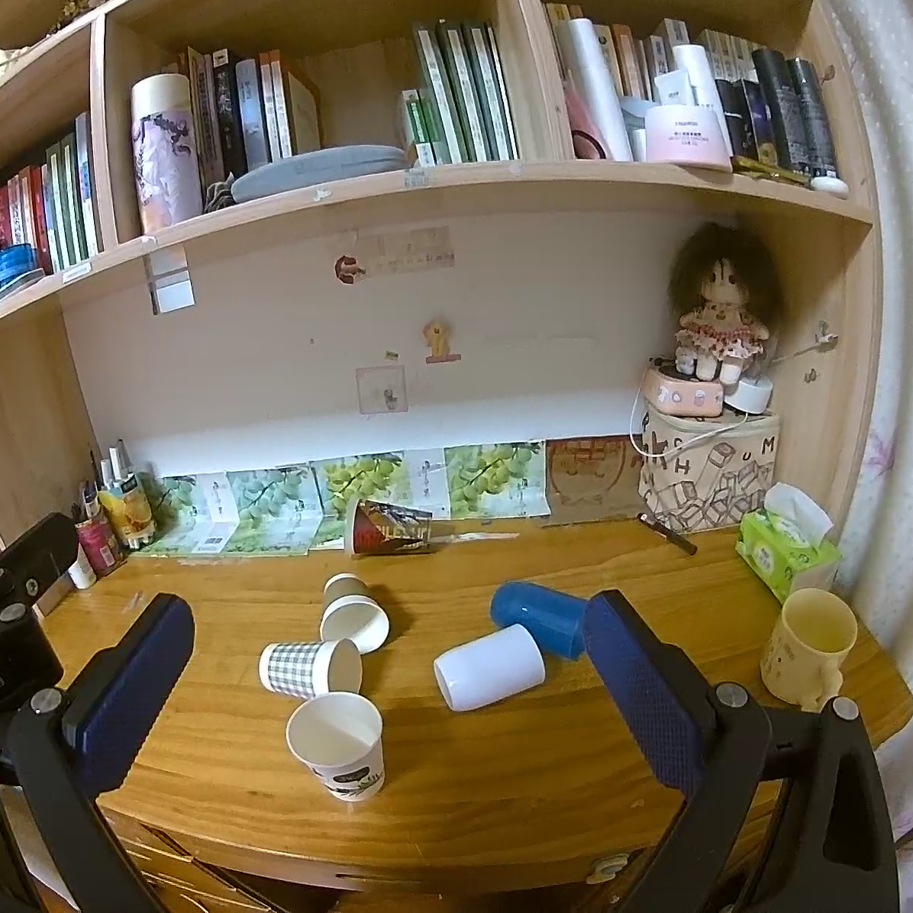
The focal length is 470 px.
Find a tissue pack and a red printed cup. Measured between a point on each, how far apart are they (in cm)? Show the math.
Tissue pack: at (784, 543), depth: about 40.4 cm
Red printed cup: at (387, 528), depth: about 61.7 cm
Offset across the image: about 46.7 cm
Depth offset = 61.7 - 40.4 = 21.3 cm
Total distance = sqrt(offset across the image^2 + depth offset^2) = sqrt(46.7^2 + 21.3^2) = 51.3 cm
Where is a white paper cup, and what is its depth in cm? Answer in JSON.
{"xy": [337, 746], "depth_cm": 30.3}
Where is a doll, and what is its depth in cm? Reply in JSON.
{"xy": [719, 326], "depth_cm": 49.5}
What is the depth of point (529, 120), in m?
0.332
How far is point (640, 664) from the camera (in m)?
0.084
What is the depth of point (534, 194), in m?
0.529
